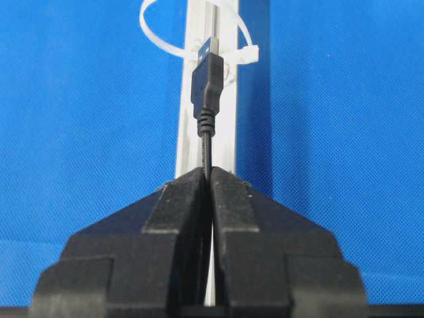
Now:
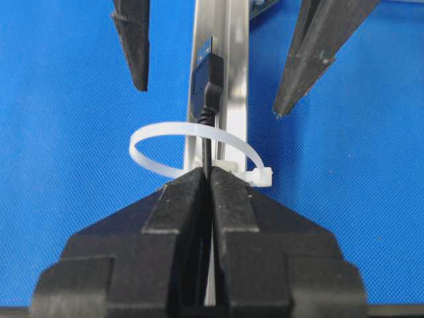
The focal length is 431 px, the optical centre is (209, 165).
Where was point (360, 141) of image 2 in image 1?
[338, 44]
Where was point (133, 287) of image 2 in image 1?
on the gripper
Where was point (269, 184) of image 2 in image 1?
[257, 59]
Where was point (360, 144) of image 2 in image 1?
[337, 46]
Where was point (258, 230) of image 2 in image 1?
on the gripper
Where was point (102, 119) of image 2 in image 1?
[114, 26]
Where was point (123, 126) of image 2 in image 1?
[132, 31]
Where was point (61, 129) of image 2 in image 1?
[79, 34]
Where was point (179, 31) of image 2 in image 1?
out of view
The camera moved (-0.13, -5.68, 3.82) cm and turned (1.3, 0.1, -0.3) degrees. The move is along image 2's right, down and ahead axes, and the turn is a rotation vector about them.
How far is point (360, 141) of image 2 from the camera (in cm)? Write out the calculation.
In image 1: (338, 44)
Lens distortion: small
Corrected for the turn = (338, 44) rotated by (-1.3, -0.1, 0.3) degrees = (337, 55)
Disparity in y = 55 - 141 = -86 px
Pixels from centre = 55 - 165 = -110 px
Depth = (focal length * move down - pixels from centre * move ahead) / disparity = (431 * (-5.68) - (-110) * 3.82) / (-86) = (-2448.08 - (-420.2)) / (-86) = -2027.88 / (-86) = 23.6 cm
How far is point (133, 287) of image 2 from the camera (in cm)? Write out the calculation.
In image 1: it moves with the camera, so can't triangulate
Depth ~ 7.5 cm
